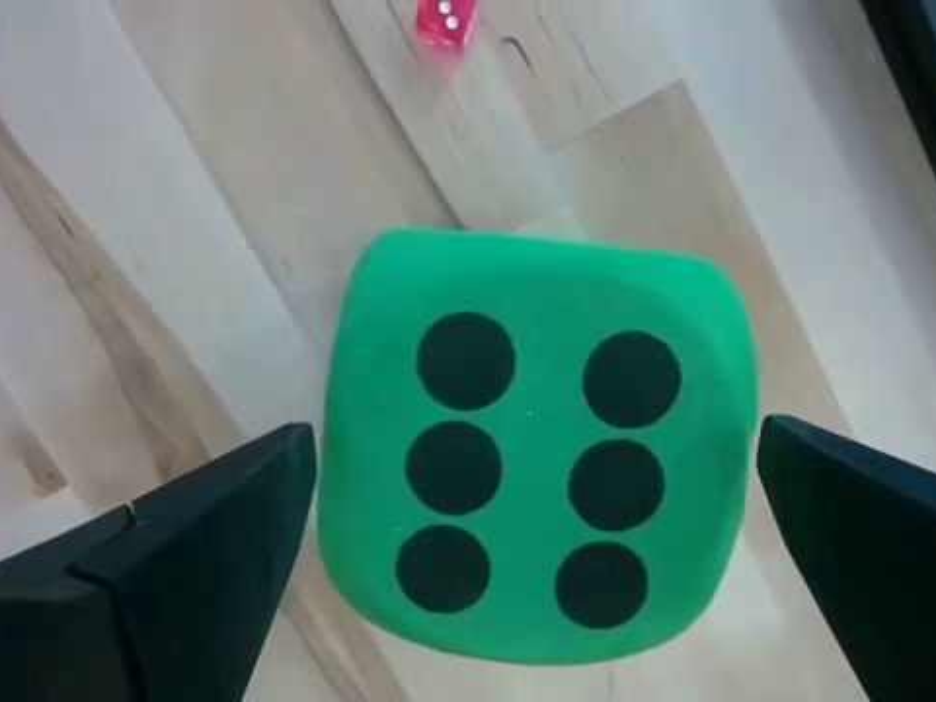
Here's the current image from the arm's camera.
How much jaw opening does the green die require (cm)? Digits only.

7.3

